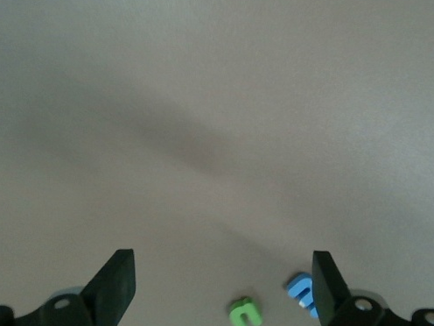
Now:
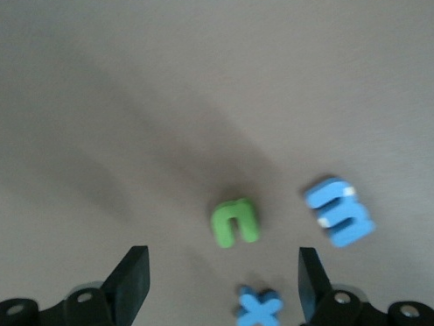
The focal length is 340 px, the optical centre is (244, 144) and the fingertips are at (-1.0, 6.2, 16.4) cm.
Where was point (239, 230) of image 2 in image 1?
[249, 320]
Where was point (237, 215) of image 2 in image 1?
[245, 311]
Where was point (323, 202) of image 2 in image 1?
[299, 292]
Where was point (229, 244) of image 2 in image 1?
out of view
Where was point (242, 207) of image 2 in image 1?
[248, 305]
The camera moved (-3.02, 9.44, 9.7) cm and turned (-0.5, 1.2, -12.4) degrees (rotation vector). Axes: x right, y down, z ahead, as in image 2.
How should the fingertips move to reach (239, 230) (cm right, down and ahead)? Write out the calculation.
In image 1: (249, 320)
Lens distortion: small
With the camera's turn undone = (249, 320) rotated by (0.5, -1.2, 12.4) degrees = (204, 313)
Shift in y = 313 - 230 = 83 px
Pixels from centre = 313 - 144 = 169 px
Depth = (focal length · move down - pixels from centre · move ahead) / shift = (340 · 9.44 - 169 · 9.7) / 83 = (3209.6 - 1639.3) / 83 = 1570.3 / 83 = 18.9 cm
Right of the camera = (x - centre x) · depth / focal length = (239 - 244) · 18.9 / 340 = -0.3 cm
Down from the camera = (y - centre y) · depth / focal length = (230 - 144) · 18.9 / 340 = 4.8 cm
Offset = (right, down, depth) - fingertips = (-0.3, 4.8, 18.9) - (-1.0, 6.2, 16.4) = (0.7, -1.4, 2.5) cm
Between the fingers? no
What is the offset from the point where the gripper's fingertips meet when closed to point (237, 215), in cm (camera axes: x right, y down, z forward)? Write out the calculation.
In image 1: (245, 311)
Lens distortion: small
With the camera's turn undone = (245, 311) rotated by (0.5, -1.2, 12.4) degrees = (202, 303)
Shift in y = 303 - 215 = 88 px
Pixels from centre = 303 - 144 = 159 px
Depth = (focal length · move down - pixels from centre · move ahead) / shift = (340 · 9.44 - 159 · 9.7) / 88 = (3209.6 - 1542.3) / 88 = 1667.3 / 88 = 18.9 cm
Right of the camera = (x - centre x) · depth / focal length = (237 - 244) · 18.9 / 340 = -0.4 cm
Down from the camera = (y - centre y) · depth / focal length = (215 - 144) · 18.9 / 340 = 3.9 cm
Offset = (right, down, depth) - fingertips = (-0.4, 3.9, 18.9) - (-1.0, 6.2, 16.4) = (0.6, -2.3, 2.5) cm
Between the fingers? no
